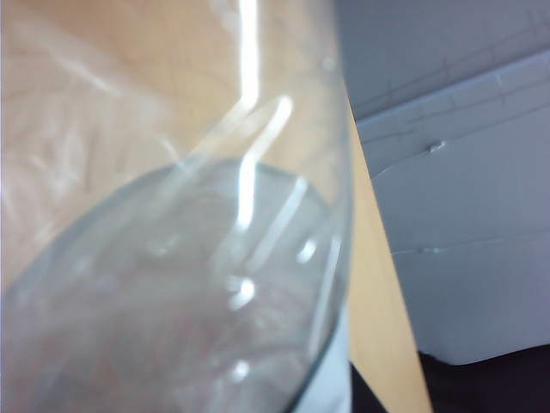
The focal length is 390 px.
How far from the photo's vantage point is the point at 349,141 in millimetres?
526

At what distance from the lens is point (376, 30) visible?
164.7 cm

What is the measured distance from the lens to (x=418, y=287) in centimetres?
166.6

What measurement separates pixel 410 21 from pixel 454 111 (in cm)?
40.4

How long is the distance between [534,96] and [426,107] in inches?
14.47

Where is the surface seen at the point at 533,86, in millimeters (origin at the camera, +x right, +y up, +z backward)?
(911, 427, -1410)

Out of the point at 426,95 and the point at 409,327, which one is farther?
the point at 426,95

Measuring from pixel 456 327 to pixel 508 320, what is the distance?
19.0 cm

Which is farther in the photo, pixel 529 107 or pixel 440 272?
pixel 440 272

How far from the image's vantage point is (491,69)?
1.465 meters

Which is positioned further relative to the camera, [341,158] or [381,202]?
[381,202]

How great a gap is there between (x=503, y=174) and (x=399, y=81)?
54.8cm

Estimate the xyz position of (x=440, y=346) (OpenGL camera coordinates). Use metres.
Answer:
(0.668, -0.587, -1.637)

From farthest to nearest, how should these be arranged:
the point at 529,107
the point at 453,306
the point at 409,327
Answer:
1. the point at 453,306
2. the point at 529,107
3. the point at 409,327

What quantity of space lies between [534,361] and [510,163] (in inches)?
27.64

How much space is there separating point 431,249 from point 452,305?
24.2cm

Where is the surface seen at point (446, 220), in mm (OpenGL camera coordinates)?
(676, -63, -1594)

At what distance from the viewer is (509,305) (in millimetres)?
1511

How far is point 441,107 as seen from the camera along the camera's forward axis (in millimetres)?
1566

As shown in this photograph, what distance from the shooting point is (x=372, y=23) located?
1.650 m

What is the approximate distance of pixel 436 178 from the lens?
159.8cm

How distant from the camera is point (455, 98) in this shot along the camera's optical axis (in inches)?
60.61

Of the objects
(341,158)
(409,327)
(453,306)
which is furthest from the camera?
(453,306)
